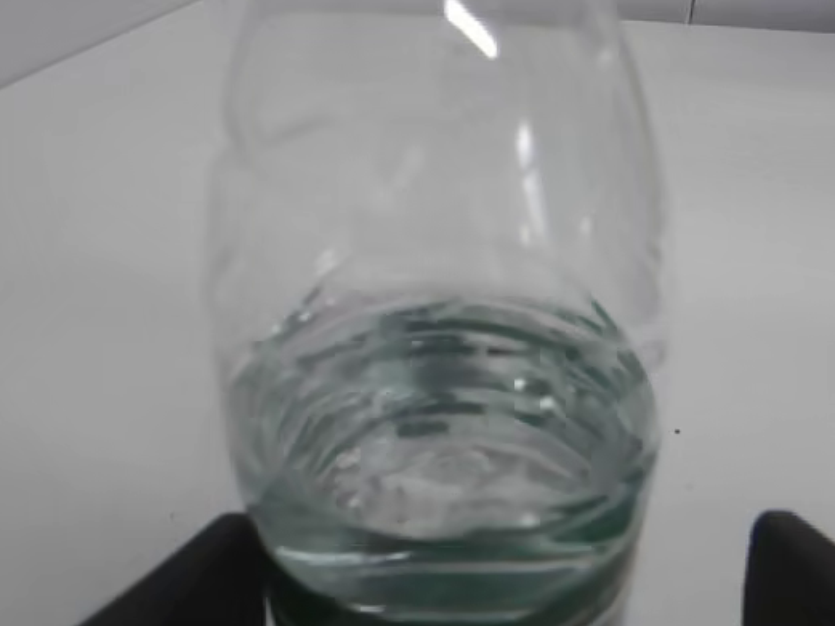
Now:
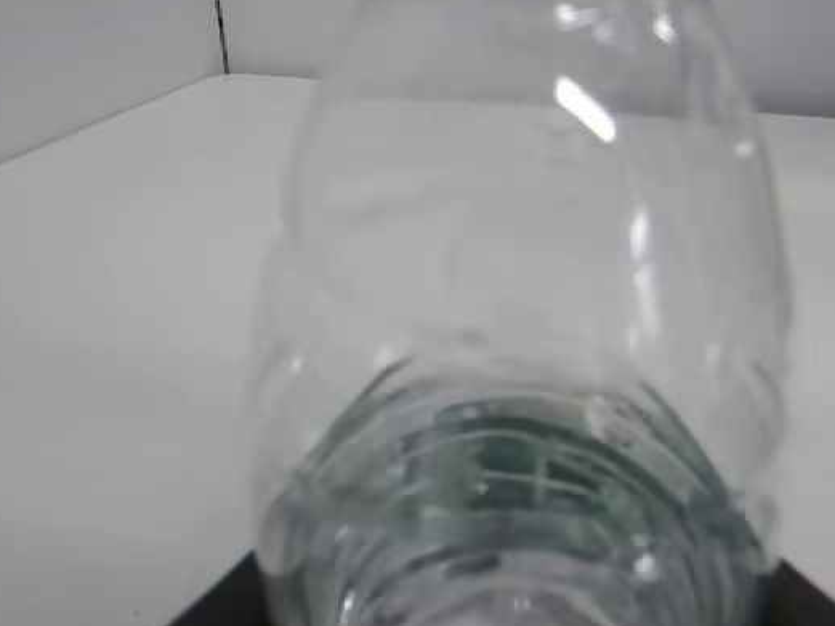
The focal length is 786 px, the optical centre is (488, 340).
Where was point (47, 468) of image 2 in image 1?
[62, 375]
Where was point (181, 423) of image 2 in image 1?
[185, 334]
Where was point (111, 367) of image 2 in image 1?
[117, 283]
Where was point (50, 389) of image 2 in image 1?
[61, 304]
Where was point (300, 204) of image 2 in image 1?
[295, 126]
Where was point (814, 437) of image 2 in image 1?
[782, 345]
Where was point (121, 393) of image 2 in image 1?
[127, 307]
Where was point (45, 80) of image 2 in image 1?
[42, 4]
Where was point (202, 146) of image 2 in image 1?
[199, 69]
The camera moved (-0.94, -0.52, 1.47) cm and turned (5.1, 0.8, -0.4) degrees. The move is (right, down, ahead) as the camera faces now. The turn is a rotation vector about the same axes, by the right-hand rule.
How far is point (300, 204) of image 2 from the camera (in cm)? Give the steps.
In image 1: (295, 126)
Lens distortion: small
With the camera's turn undone = (295, 126) rotated by (-5.1, -0.8, 0.4) degrees = (289, 198)
Disparity in x = 289 - 300 = -11 px
Pixels from centre = 289 - 488 = -199 px
Depth = (focal length * move right - pixels from centre * move ahead) / disparity = (786 * (-0.94) - (-199) * 1.47) / (-11) = (-738.84 - (-292.53)) / (-11) = -446.31 / (-11) = 40.6 cm
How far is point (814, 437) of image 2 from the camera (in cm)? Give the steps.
In image 1: (782, 345)
Lens distortion: small
With the camera's turn undone = (782, 345) rotated by (-5.1, -0.8, 0.4) degrees = (771, 417)
Disparity in x = 771 - 814 = -43 px
Pixels from centre = 771 - 488 = 283 px
Depth = (focal length * move right - pixels from centre * move ahead) / disparity = (786 * (-0.94) - 283 * 1.47) / (-43) = (-738.84 - 416.01) / (-43) = -1154.85 / (-43) = 26.9 cm
